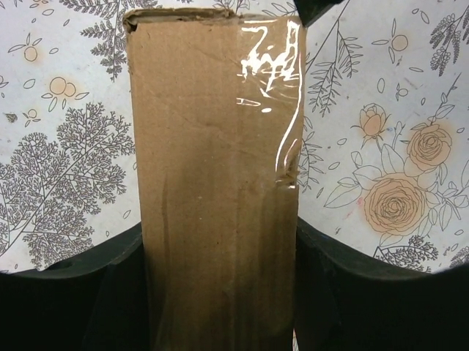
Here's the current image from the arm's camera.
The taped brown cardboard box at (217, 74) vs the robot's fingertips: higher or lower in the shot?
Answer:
The taped brown cardboard box at (217, 74) is higher in the shot.
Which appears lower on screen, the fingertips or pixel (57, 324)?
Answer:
Pixel (57, 324) is lower in the picture.
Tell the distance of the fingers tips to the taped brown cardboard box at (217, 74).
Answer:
Around 84 millimetres, I'd say.
